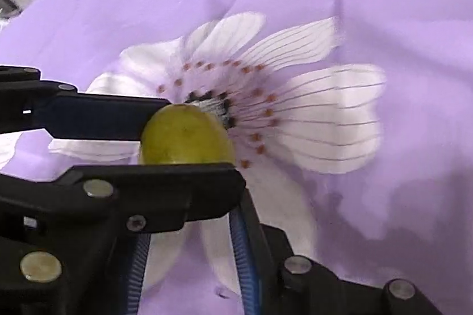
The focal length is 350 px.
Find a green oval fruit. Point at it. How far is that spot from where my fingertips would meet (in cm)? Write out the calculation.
Where the fingertips would meet: pixel (196, 206), depth ≈ 12.9 cm
Green oval fruit: pixel (180, 135), depth ≈ 12.0 cm
Forward = object depth − fingertip depth = 12.0 − 12.9 = -0.9 cm
Right of the fingertips ≈ -0.6 cm
Down from the fingertips ≈ -2.8 cm
Distance = √(forward² + right² + down²) = √((-0.9)² + (-0.6)² + (-2.8)²) = 3.0 cm
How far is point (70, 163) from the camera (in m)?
0.24
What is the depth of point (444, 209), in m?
0.14
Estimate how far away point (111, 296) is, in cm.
6.5
